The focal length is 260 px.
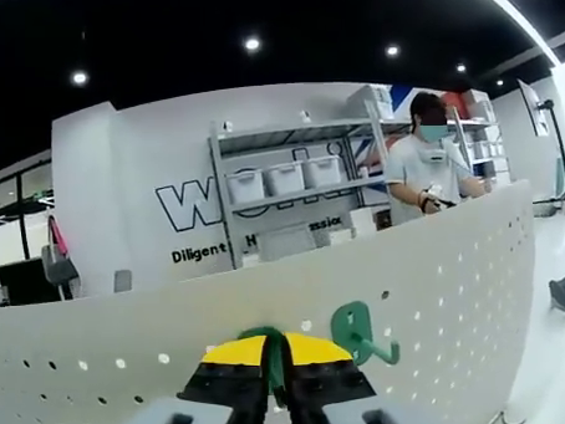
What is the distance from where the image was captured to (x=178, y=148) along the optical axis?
2.397 m

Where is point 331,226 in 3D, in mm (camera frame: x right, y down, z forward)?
(520, 157, 2752)

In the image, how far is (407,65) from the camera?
3.017 m

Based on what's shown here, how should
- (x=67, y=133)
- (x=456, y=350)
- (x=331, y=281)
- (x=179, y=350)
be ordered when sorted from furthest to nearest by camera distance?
(x=67, y=133)
(x=456, y=350)
(x=331, y=281)
(x=179, y=350)

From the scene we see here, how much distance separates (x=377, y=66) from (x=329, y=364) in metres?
3.755

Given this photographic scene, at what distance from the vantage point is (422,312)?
152mm

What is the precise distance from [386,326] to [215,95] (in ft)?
9.381

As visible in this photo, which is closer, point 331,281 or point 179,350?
point 179,350

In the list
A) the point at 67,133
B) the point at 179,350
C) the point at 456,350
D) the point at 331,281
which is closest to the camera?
the point at 179,350

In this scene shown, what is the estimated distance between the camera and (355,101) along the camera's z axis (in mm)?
2678

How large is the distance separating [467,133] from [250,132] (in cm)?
340.5

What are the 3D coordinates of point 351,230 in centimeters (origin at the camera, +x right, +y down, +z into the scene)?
(63.6, 17.1, 236.3)

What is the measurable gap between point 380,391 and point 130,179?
2636mm

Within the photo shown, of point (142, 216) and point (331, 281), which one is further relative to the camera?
point (142, 216)

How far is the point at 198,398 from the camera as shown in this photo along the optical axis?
0.059m

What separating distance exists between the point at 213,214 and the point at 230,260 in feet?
1.553

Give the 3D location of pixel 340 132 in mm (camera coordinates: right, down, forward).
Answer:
(614, -836, 2644)

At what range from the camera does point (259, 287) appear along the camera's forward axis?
0.124 m

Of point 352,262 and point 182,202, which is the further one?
point 182,202

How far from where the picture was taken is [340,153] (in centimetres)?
289.2

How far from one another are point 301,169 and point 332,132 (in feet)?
2.277

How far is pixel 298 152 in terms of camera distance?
108.10 inches

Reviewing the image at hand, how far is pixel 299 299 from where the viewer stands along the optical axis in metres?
0.129
